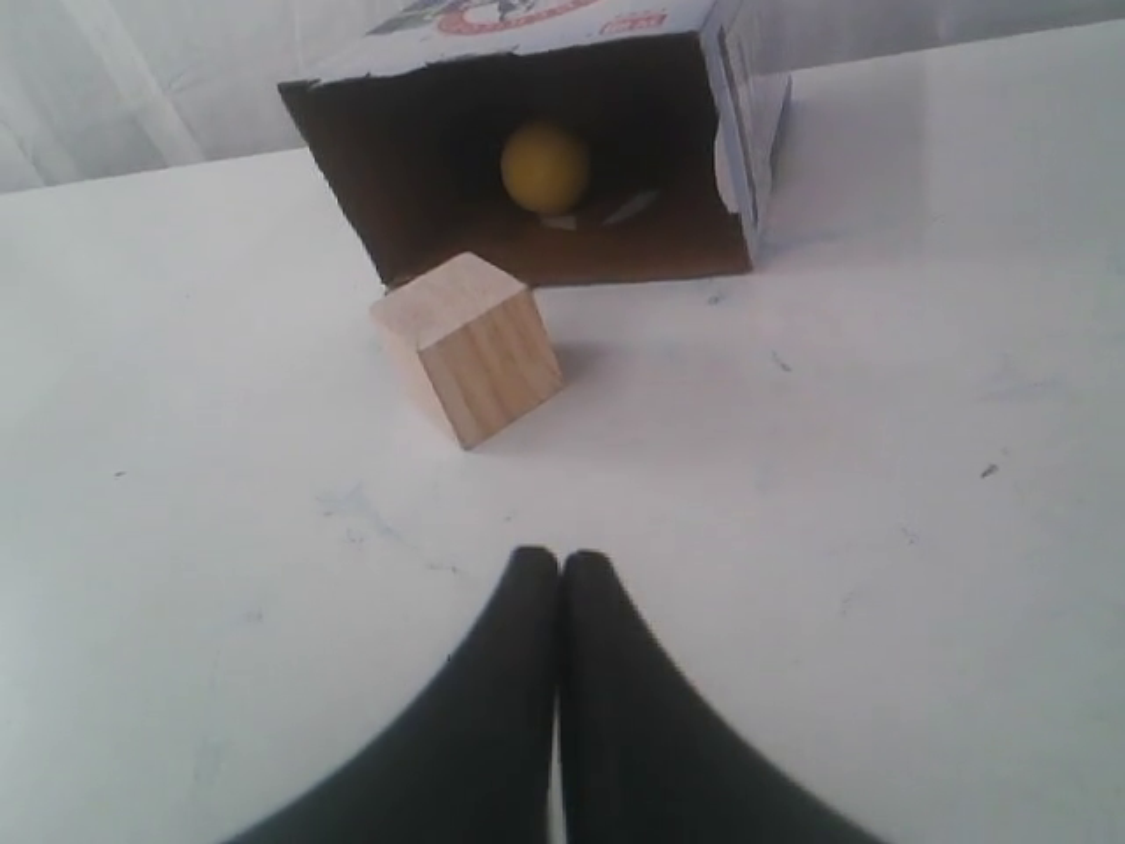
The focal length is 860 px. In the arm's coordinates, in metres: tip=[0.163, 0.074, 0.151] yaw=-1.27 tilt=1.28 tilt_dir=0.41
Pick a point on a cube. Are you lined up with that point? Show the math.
Cube: pixel (466, 341)
Going straight down, the gripper lands: below the picture
Offset right in the picture: about -0.076 m
Offset up in the picture: about 0.236 m
Picture right, in the arm's axes = (cos(yaw), sin(yaw)) = (cos(-1.27), sin(-1.27)) = (0.296, -0.955)
Picture up, in the arm's axes = (-sin(yaw), cos(yaw)) = (0.955, 0.296)
Move = offset right * picture right + offset up * picture up = -0.076 * (0.296, -0.955) + 0.236 * (0.955, 0.296) = (0.203, 0.142) m
Goal = tip + move = (0.163, 0.074) + (0.203, 0.142) = (0.366, 0.216) m
Distance to move = sqrt(0.203^2 + 0.142^2) = 0.248 m
Lined up (within 0.02 m)? 0.248 >= 0.02, so no
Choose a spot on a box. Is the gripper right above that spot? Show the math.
Box: pixel (408, 118)
Going straight down, the gripper lands: below the picture
Offset right in the picture: about -0.103 m
Offset up in the picture: about 0.393 m
Picture right, in the arm's axes = (cos(yaw), sin(yaw)) = (cos(-1.27), sin(-1.27)) = (0.296, -0.955)
Picture up, in the arm's axes = (-sin(yaw), cos(yaw)) = (0.955, 0.296)
Move = offset right * picture right + offset up * picture up = -0.103 * (0.296, -0.955) + 0.393 * (0.955, 0.296) = (0.345, 0.215) m
Goal = tip + move = (0.163, 0.074) + (0.345, 0.215) = (0.508, 0.289) m
Distance to move = sqrt(0.345^2 + 0.215^2) = 0.407 m
Lined up (within 0.02 m)? 0.407 >= 0.02, so no
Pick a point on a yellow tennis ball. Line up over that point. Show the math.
Yellow tennis ball: pixel (545, 162)
Going straight down, the gripper lands: below the picture
Offset right in the picture: about -0.045 m
Offset up in the picture: about 0.422 m
Picture right, in the arm's axes = (cos(yaw), sin(yaw)) = (cos(-1.27), sin(-1.27)) = (0.296, -0.955)
Picture up, in the arm's axes = (-sin(yaw), cos(yaw)) = (0.955, 0.296)
Move = offset right * picture right + offset up * picture up = -0.045 * (0.296, -0.955) + 0.422 * (0.955, 0.296) = (0.390, 0.168) m
Goal = tip + move = (0.163, 0.074) + (0.390, 0.168) = (0.553, 0.242) m
Distance to move = sqrt(0.390^2 + 0.168^2) = 0.425 m
Already lined up (within 0.02 m)? 0.425 >= 0.02, so no
